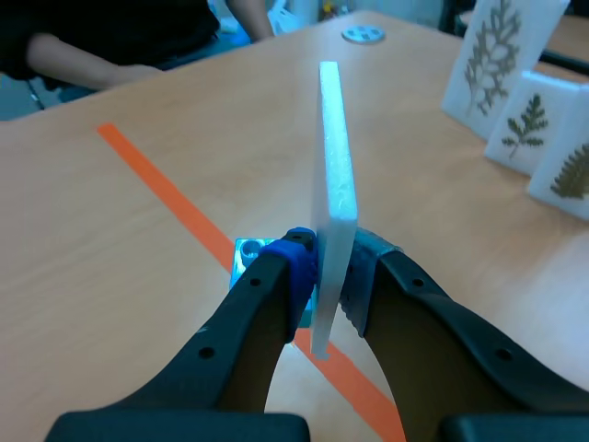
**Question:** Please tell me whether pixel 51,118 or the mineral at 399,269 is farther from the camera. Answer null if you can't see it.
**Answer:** null

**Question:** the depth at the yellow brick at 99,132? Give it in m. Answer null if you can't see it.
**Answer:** null

**Question:** Pick the nearer of the leaf card at 333,166 and pixel 303,366. Answer null if you can't see it.
**Answer:** the leaf card at 333,166

